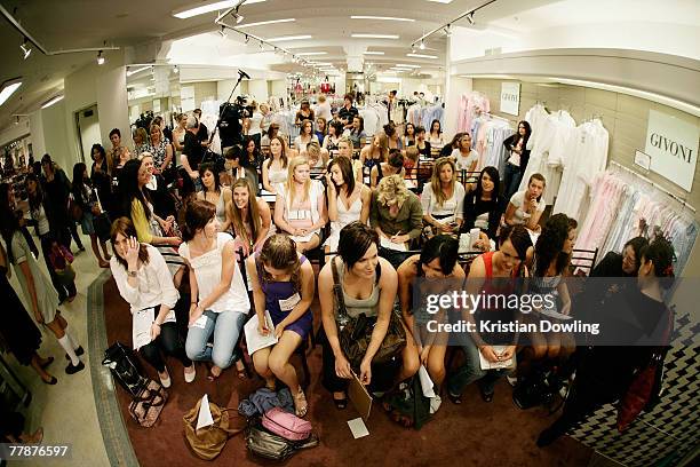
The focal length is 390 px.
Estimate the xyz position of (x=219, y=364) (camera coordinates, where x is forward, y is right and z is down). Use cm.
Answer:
(283, -96, 96)

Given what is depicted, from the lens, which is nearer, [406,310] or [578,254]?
[406,310]

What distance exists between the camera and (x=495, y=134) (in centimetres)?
734

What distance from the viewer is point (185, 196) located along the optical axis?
514 centimetres

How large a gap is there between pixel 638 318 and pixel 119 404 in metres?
3.79

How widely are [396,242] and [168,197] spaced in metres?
2.86

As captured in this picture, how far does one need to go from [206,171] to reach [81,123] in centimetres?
247

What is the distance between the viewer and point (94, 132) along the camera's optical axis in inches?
223

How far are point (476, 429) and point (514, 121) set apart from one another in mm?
6527

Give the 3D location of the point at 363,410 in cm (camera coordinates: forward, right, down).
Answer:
(248, 8, 114)

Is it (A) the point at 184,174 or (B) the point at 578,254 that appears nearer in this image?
(B) the point at 578,254

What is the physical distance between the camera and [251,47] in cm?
1185

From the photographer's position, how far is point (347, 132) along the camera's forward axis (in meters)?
8.23

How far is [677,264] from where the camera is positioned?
10.3 ft

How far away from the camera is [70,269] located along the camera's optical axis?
4.08 m

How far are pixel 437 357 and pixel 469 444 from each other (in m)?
0.62

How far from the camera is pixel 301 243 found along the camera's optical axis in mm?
3846

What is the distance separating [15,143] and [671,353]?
498 cm

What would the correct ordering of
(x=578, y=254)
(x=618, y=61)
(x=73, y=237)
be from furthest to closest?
(x=73, y=237) > (x=578, y=254) > (x=618, y=61)

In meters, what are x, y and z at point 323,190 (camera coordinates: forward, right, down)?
(4.27, -0.30, -0.47)

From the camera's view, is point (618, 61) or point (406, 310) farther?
point (618, 61)

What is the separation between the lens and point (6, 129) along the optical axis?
330 centimetres

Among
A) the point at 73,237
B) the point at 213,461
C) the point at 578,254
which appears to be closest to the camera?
the point at 213,461
